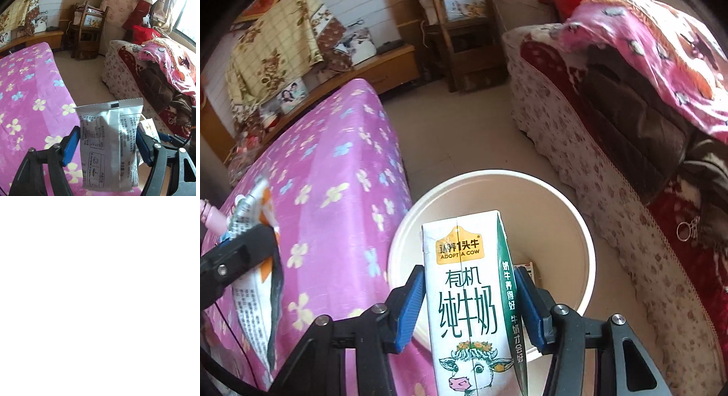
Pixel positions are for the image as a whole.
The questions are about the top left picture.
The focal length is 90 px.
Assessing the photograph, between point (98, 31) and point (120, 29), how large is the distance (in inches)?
14.71

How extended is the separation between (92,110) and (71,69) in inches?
43.85

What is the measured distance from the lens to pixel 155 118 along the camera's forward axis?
1.752 ft

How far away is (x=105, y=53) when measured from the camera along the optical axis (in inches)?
58.50

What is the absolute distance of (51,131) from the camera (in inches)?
6.88

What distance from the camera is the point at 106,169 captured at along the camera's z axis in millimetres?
75

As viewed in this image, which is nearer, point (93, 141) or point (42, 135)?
point (93, 141)

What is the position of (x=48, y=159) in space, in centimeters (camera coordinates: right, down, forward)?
(-4.0, 4.6, 5.3)

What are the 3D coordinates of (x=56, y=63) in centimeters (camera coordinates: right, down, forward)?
(-58.0, -47.1, 112.2)

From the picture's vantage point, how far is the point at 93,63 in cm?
130.2

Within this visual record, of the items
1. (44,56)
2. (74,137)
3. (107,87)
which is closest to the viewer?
(74,137)

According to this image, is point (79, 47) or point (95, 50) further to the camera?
point (95, 50)

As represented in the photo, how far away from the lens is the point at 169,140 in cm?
15.4

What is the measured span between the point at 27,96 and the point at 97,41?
1.35 m

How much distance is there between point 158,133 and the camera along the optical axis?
18.8cm

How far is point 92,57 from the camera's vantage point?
138.0 cm

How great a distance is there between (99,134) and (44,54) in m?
0.48

